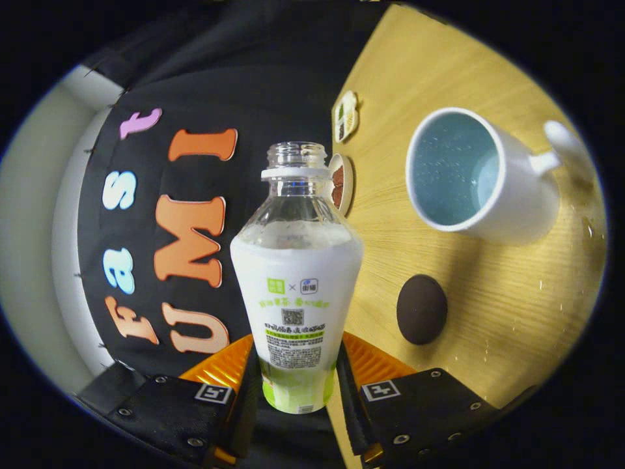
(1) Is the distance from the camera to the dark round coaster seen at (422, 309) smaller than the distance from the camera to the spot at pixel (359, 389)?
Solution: no
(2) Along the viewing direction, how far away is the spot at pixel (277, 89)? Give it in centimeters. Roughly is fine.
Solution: about 72 cm
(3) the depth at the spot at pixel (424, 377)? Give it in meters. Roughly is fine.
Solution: about 0.06 m
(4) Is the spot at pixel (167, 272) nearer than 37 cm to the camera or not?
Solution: no
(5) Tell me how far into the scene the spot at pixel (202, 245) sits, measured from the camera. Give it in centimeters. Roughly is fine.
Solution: about 68 cm
